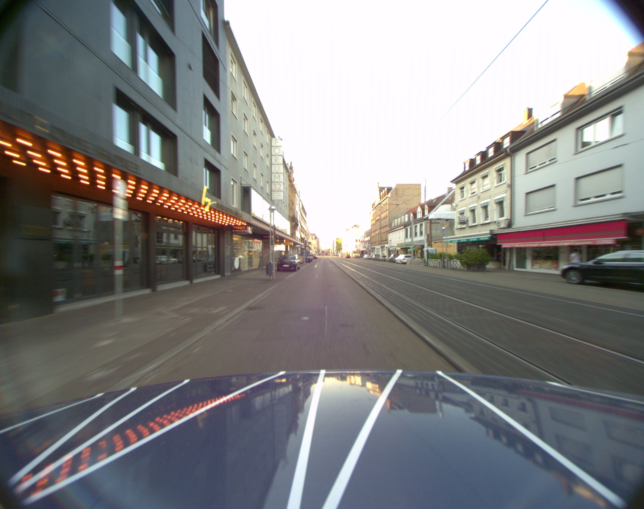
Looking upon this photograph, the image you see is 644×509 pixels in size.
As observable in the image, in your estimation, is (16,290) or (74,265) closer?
(16,290)

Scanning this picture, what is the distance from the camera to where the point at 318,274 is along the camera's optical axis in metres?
18.0

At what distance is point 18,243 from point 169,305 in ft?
11.2

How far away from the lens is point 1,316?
4681 mm

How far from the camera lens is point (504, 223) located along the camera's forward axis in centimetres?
1991

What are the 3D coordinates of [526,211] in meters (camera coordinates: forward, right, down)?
(18.40, 16.57, -3.66)

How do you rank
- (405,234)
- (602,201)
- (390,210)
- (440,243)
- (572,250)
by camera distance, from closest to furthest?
(602,201)
(572,250)
(440,243)
(405,234)
(390,210)

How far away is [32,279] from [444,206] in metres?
41.8

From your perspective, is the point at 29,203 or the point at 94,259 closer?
the point at 29,203

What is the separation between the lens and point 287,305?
7433 mm

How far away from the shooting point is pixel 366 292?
8.98m

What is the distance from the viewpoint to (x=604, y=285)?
1118 centimetres

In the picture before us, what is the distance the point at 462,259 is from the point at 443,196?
24152mm

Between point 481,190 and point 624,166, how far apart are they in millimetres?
11351

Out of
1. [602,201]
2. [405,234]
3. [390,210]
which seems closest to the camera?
[602,201]

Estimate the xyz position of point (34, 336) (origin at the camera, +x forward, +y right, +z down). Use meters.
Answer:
(4.49, -5.73, 1.57)

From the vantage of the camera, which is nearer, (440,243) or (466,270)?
(466,270)

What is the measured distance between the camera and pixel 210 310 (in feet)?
22.3

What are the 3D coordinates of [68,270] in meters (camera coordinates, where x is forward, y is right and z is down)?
(5.99, -6.74, 0.35)

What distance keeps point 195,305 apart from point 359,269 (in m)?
16.2

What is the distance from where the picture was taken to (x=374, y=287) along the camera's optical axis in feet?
33.5

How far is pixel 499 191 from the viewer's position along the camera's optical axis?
21277mm

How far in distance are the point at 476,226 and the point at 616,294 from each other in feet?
54.5
